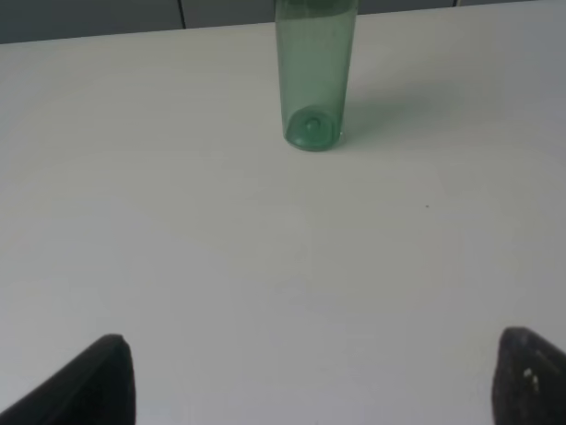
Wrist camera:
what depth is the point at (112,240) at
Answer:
About 44.7 cm from the camera.
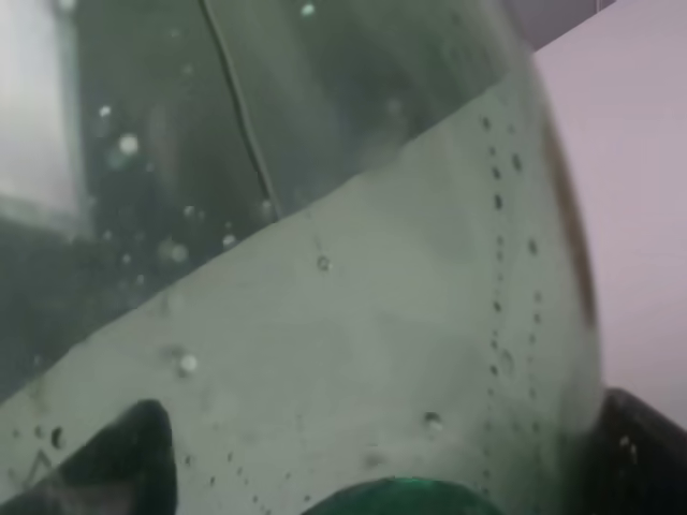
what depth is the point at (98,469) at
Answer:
About 9.5 cm from the camera.
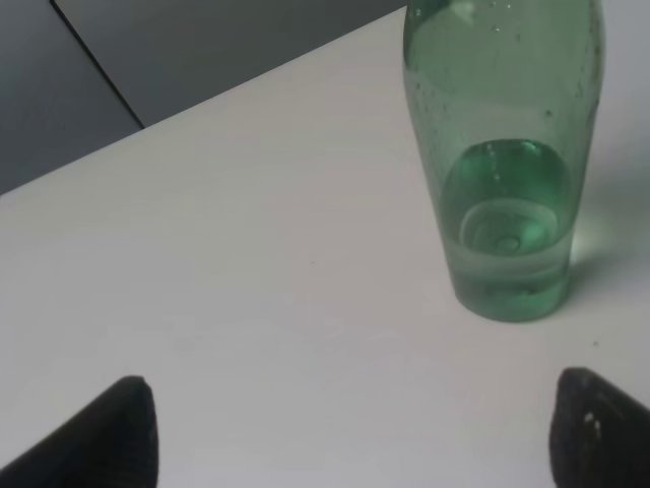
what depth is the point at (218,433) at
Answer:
About 31.1 cm from the camera.
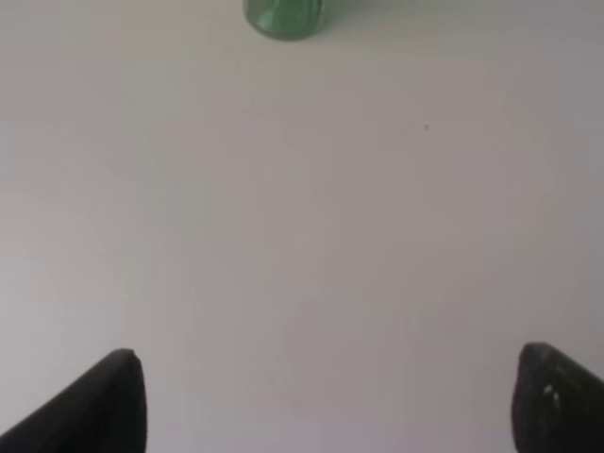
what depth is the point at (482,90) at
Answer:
About 40.1 cm from the camera.
